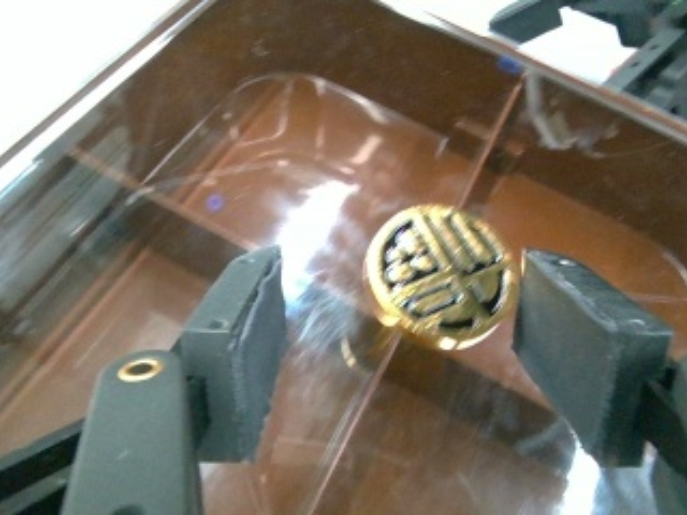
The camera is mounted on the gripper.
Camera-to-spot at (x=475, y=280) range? Roughly 98 mm
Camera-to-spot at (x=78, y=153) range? Roughly 155 mm
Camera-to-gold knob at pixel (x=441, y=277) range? Roughly 98 mm
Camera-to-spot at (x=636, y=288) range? Roughly 199 mm
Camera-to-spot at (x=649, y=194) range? Roughly 192 mm
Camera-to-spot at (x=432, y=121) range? Roughly 220 mm
